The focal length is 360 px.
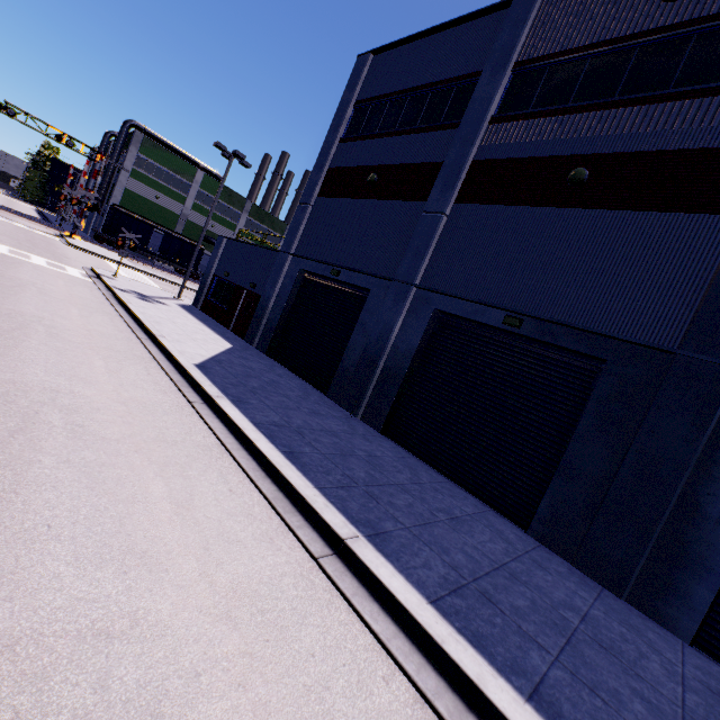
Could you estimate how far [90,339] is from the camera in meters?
9.67

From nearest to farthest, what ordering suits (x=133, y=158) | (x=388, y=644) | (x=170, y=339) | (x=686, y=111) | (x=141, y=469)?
1. (x=388, y=644)
2. (x=141, y=469)
3. (x=686, y=111)
4. (x=170, y=339)
5. (x=133, y=158)

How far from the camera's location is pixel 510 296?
32.7 ft

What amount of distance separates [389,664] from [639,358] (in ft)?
25.3

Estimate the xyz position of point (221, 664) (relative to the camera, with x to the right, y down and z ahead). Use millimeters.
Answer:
(-1172, 2567, 3037)

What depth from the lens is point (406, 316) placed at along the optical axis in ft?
40.0

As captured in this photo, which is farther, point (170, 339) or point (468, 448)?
point (170, 339)

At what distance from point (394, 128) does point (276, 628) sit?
665 inches

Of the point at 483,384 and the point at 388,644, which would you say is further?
the point at 483,384

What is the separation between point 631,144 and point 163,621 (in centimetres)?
1264

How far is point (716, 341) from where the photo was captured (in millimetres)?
6898

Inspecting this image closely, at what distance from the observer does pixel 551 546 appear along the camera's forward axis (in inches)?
317

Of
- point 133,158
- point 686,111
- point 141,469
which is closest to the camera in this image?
point 141,469

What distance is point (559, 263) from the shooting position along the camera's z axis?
931 cm

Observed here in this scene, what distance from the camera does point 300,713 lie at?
292 centimetres

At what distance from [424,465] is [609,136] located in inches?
389

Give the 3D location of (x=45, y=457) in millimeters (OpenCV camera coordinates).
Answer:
(-3992, 1235, 4570)

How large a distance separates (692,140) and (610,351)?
5030 mm

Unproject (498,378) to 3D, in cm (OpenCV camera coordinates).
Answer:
(387, 52, 1002)

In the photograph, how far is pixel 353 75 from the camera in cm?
1725

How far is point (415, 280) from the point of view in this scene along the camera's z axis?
1205cm

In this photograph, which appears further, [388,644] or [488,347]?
[488,347]

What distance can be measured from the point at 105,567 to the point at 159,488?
1.49m
